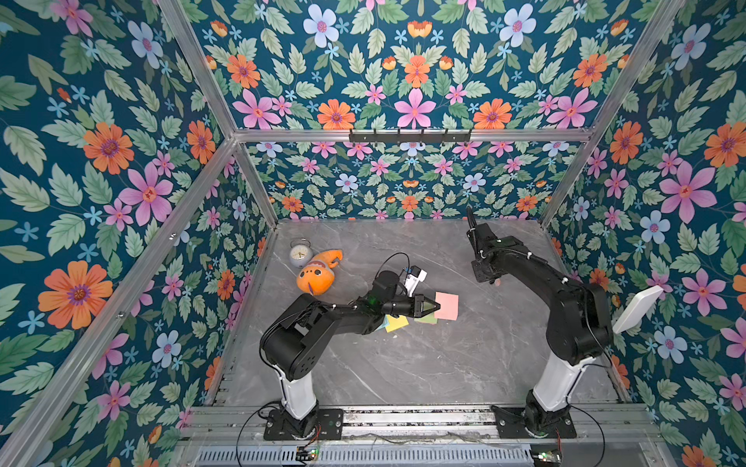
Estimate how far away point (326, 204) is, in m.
1.20
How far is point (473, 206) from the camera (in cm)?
121.4
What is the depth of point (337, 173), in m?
1.08
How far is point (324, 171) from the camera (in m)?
1.08
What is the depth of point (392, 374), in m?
0.84
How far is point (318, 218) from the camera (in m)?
1.25
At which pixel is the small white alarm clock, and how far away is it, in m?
(300, 251), 1.069 m
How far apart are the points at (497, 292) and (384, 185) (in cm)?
58.6
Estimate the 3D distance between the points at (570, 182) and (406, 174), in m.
0.63
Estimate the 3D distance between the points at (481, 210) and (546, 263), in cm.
67.3
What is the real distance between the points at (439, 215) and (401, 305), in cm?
58.1
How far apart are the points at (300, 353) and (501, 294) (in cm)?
75.2
